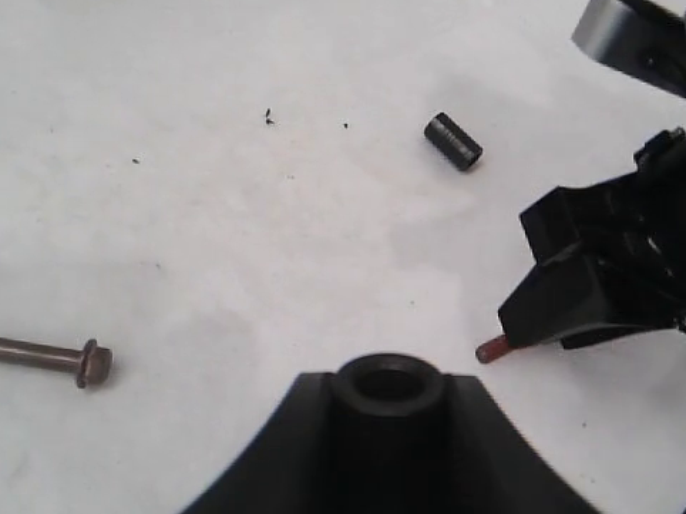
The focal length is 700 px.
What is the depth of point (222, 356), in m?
0.309
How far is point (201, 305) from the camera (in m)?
0.317
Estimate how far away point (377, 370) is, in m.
0.111
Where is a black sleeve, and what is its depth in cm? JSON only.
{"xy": [384, 473], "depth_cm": 10.1}
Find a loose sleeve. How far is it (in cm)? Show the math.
Location: (454, 141)
Opposite edges: (430, 119), (475, 164)
Span in pixels = sqrt((475 - 430)^2 + (164 - 119)^2) = 64 px
Actual span ≈ 3.6 cm
Depth = focal length * actual span / span in pixels = 700 * 3.6 / 64 = 39.4 cm
